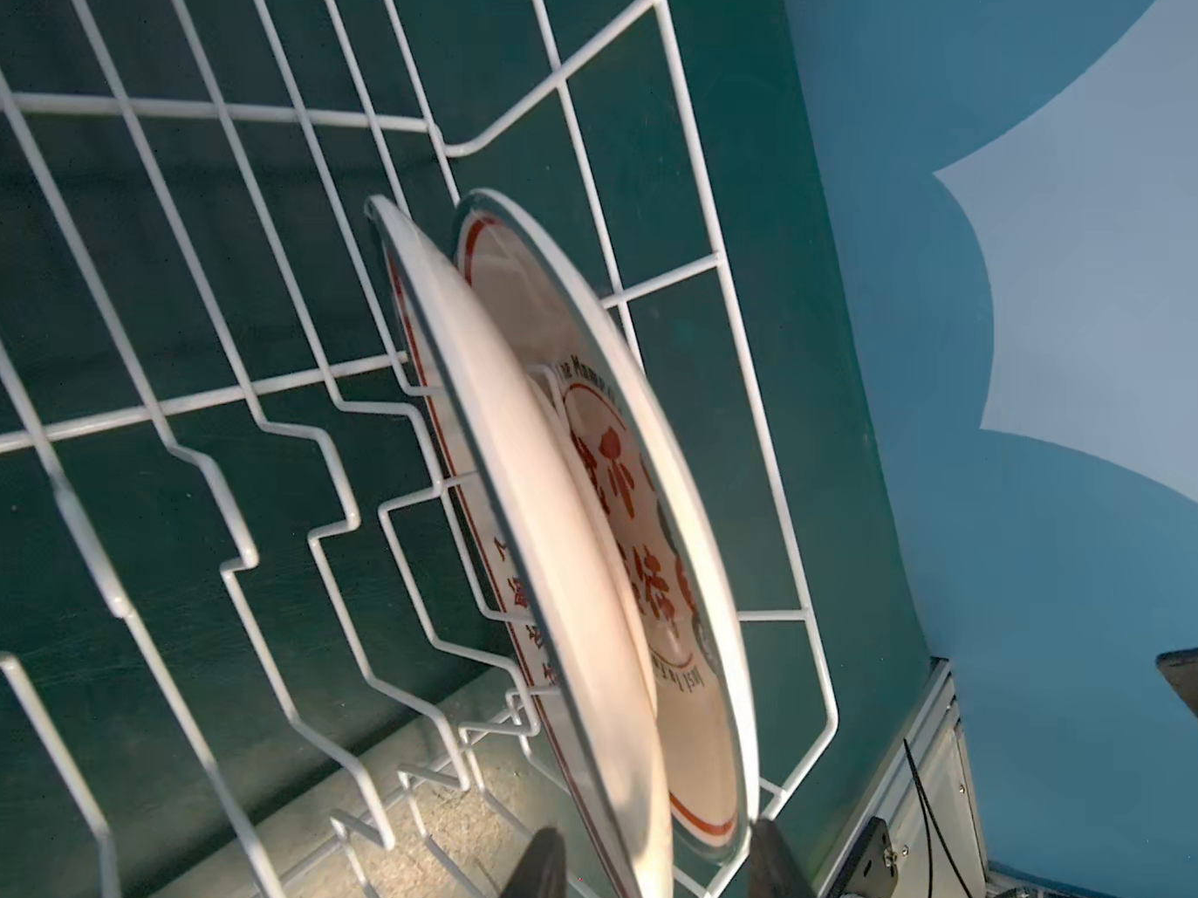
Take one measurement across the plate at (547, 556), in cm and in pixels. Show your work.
Actual size: about 12.1 cm
Edges: (416, 227), (672, 882)
Size in pixels = sqrt((672 - 416)^2 + (882 - 227)^2) = 703 px
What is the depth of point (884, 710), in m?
0.56
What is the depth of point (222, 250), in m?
0.19
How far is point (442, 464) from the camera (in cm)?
25.2
